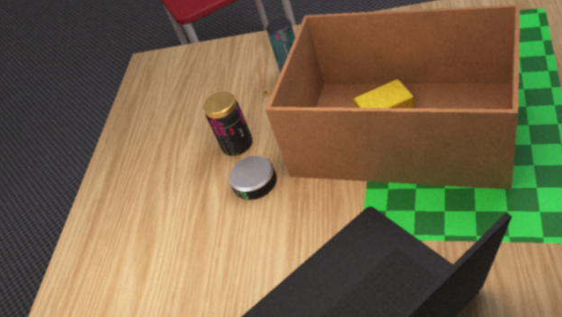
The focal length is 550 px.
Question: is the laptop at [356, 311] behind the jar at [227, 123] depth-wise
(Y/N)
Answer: N

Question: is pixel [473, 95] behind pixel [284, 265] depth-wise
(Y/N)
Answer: Y

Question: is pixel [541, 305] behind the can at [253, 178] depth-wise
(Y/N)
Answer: N

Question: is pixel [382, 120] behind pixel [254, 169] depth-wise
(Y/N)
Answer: N

